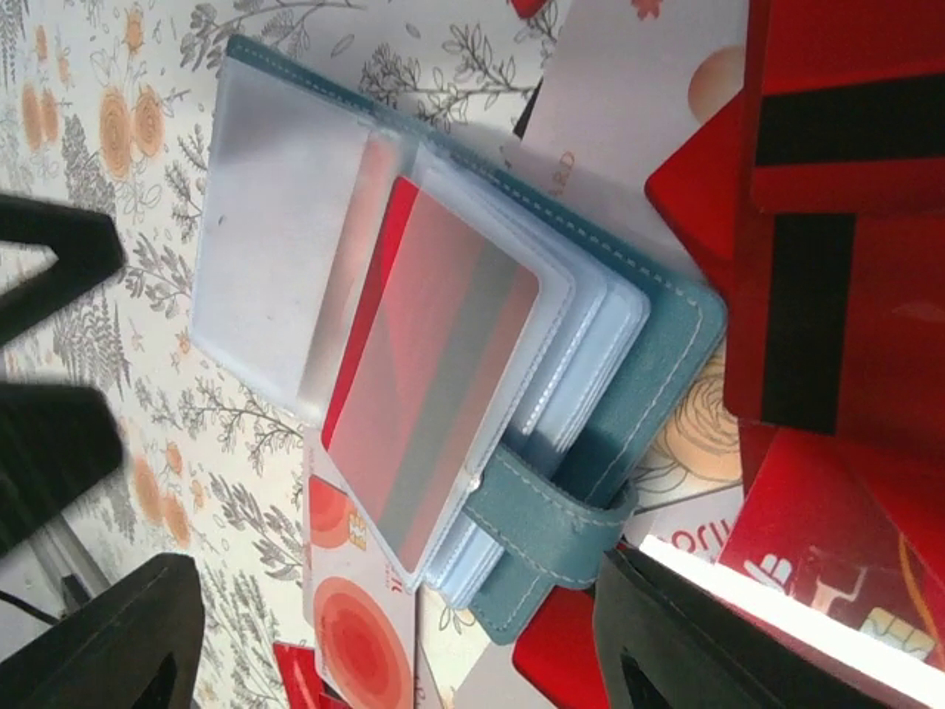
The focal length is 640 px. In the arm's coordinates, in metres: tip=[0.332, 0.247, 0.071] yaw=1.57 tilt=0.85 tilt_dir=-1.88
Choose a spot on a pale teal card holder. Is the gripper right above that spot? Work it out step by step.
Pale teal card holder: pixel (557, 517)
Spot straight below the gripper: (572, 500)
Gap right in the image ≈ -0.003 m
Gap up in the image ≈ -0.005 m
Image right, in the arm's axes = (cos(yaw), sin(yaw)) = (cos(1.57), sin(1.57)) = (0.001, 1.000)
Image up, in the arm's axes = (-sin(yaw), cos(yaw)) = (-1.000, 0.001)
Move = gap right × image right + gap up × image up = -0.003 × (0.001, 1.000) + (-0.005) × (-1.000, 0.001) = (0.005, -0.003) m
Goal = tip + move = (0.332, 0.247) + (0.005, -0.003) = (0.337, 0.244) m
Length of the move = √(0.005² + (-0.003)²) = 0.006 m
Lined up (within 0.02 m)? 0.006 < 0.02, so yes
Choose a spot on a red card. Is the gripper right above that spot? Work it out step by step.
Red card: pixel (888, 111)
Spot straight below the gripper: (572, 500)
Gap right in the image ≈ 0.039 m
Gap up in the image ≈ 0.067 m
Image right, in the arm's axes = (cos(yaw), sin(yaw)) = (cos(1.57), sin(1.57)) = (0.001, 1.000)
Image up, in the arm's axes = (-sin(yaw), cos(yaw)) = (-1.000, 0.001)
Move = gap right × image right + gap up × image up = 0.039 × (0.001, 1.000) + 0.067 × (-1.000, 0.001) = (-0.067, 0.039) m
Goal = tip + move = (0.332, 0.247) + (-0.067, 0.039) = (0.265, 0.286) m
Length of the move = √((-0.067)² + 0.039²) = 0.078 m
Lined up (within 0.02 m)? 0.078 ≥ 0.02, so no
